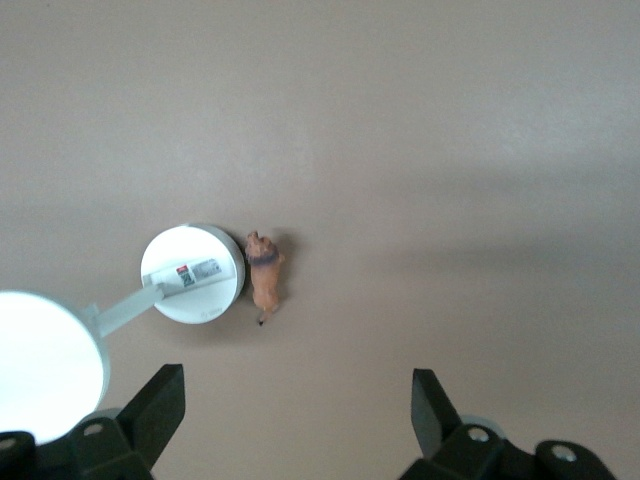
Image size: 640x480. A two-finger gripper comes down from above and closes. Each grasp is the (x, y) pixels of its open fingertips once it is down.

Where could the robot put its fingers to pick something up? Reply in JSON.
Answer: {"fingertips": [[243, 270], [289, 270]]}

